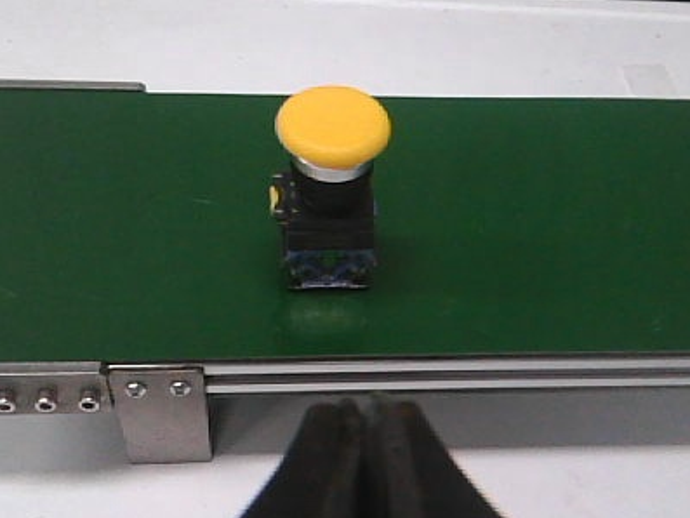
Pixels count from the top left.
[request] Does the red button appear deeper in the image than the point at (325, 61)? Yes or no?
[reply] Not found.
